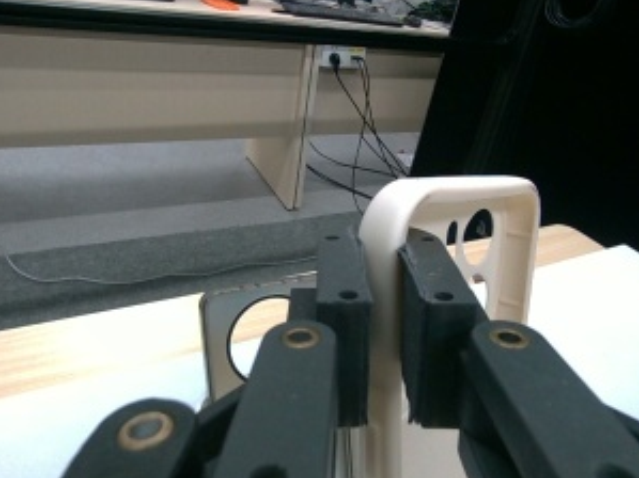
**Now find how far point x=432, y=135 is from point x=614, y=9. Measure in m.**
0.61

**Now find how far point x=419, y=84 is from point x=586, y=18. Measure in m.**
0.72

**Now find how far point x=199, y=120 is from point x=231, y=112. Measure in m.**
0.11

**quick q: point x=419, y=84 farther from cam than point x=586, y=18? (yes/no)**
Yes.

